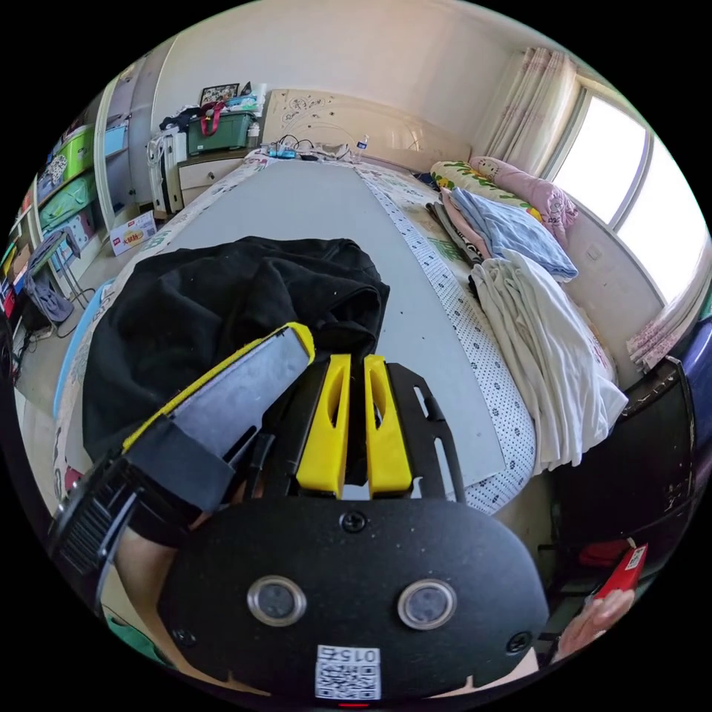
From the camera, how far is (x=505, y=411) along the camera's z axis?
30.7 centimetres

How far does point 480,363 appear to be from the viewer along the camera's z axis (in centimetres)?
35.5

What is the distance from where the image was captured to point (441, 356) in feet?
1.07

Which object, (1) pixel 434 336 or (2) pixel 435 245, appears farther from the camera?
(2) pixel 435 245

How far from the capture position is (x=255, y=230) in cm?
41.0

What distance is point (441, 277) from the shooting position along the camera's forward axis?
1.610 ft

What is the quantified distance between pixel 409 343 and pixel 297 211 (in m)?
0.52

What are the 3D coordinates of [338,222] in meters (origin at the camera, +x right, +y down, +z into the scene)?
(-0.057, -0.393, 0.513)

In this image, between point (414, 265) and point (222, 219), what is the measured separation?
0.54 meters

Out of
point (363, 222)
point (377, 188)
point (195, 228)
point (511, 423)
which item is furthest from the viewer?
point (377, 188)

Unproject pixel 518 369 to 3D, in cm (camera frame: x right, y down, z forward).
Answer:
(35.0, 1.6, 37.7)

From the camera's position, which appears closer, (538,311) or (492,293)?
(538,311)

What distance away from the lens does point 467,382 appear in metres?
0.31

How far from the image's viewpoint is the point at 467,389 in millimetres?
306

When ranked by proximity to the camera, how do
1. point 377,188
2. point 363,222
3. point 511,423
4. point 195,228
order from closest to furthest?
point 511,423 → point 195,228 → point 363,222 → point 377,188

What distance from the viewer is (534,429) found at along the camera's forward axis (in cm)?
30.7

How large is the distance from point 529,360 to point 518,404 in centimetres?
11.8

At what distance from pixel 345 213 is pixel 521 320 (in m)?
0.60

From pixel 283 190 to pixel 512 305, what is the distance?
863 mm

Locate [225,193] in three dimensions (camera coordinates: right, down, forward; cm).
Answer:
(-50.9, -64.0, 54.1)

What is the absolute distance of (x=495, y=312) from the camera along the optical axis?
0.45m

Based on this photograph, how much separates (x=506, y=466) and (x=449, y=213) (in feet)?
3.01

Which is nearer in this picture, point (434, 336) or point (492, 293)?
point (434, 336)
